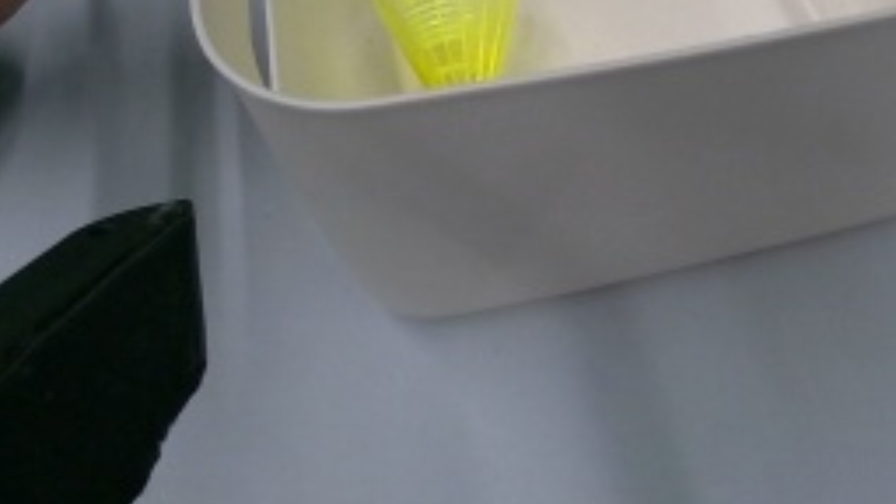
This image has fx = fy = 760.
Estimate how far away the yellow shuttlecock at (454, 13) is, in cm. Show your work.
Physical size ≈ 5.2 cm
Edges: (384, 24), (515, 5)
Apparent size = √((515 - 384)² + (24 - 5)²) = 132 px
Depth = focal length · physical size / apparent size = 760 · 5.2 / 132 = 29.9 cm
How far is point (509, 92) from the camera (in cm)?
15.2
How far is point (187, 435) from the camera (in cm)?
26.2
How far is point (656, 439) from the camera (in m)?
0.257
